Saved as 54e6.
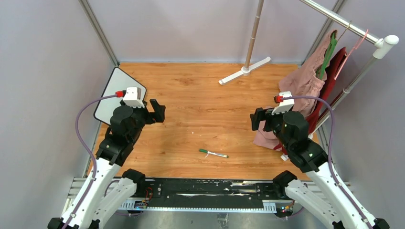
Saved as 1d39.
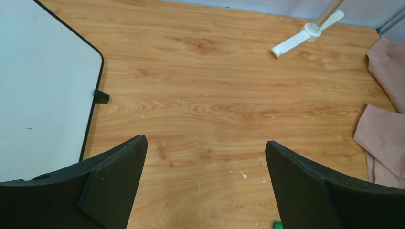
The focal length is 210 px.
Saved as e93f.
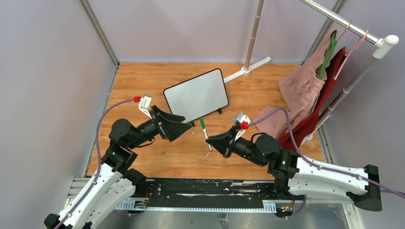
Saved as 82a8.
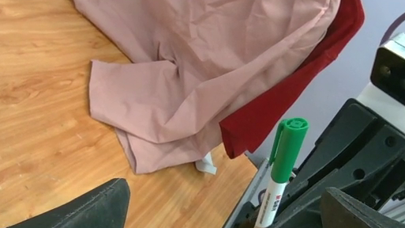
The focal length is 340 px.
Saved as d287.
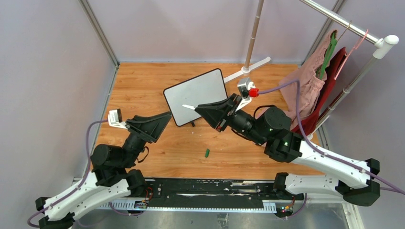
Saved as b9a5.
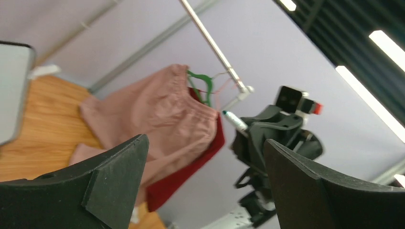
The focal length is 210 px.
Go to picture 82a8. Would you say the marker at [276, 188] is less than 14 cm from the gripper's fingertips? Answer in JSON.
{"value": true}
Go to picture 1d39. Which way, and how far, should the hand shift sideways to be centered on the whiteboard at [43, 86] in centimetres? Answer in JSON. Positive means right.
{"right_cm": -23.2}
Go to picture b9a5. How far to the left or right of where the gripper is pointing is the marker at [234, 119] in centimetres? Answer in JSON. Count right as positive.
{"right_cm": 2.7}
